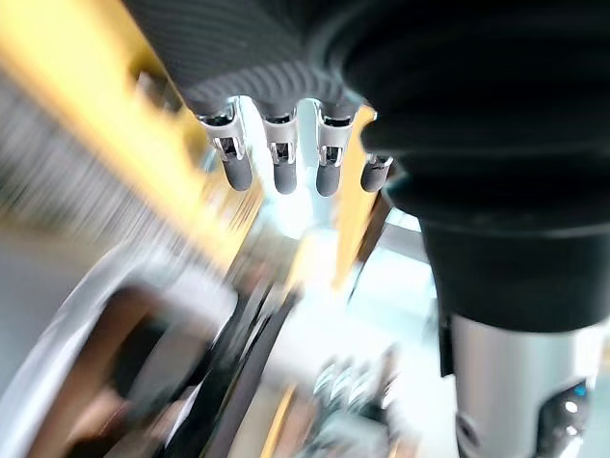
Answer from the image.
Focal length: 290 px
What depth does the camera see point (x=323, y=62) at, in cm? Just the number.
7.5

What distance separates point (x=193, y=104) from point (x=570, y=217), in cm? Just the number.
10.7

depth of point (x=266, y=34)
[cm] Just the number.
7.0

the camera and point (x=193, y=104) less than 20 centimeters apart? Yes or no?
Yes.

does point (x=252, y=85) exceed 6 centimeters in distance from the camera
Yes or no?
Yes.

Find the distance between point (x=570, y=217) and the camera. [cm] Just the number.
4.3

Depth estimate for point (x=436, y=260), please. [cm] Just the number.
6.3

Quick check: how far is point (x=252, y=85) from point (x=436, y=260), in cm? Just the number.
7.5

